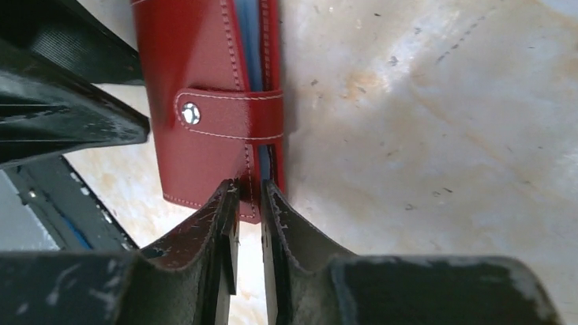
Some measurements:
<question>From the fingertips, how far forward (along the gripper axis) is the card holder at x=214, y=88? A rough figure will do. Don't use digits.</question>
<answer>three centimetres</answer>
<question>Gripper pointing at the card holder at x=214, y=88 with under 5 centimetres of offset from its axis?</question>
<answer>yes</answer>
